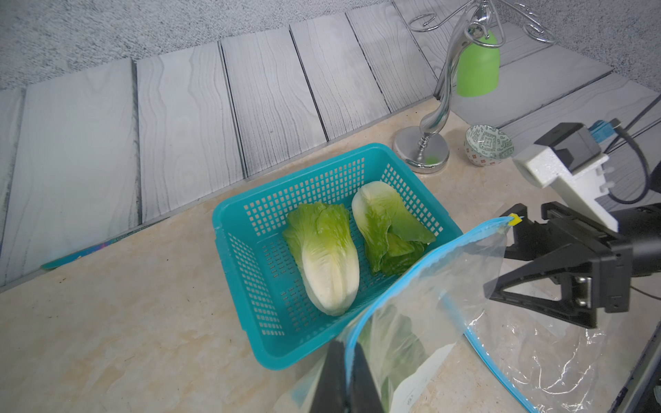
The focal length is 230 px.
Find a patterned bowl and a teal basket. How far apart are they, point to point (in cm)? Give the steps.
Patterned bowl: pixel (487, 144), depth ≈ 57.3 cm
Teal basket: pixel (287, 329), depth ≈ 37.1 cm
Offset across the image ≈ 56.3 cm
Depth offset = 57.3 − 37.1 = 20.2 cm
Straight-line distance = √(offset across the image² + depth offset²) = √(56.3² + 20.2²) = 59.8 cm
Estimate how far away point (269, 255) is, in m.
0.430
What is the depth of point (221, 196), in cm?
50.7
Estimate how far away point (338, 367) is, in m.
0.077
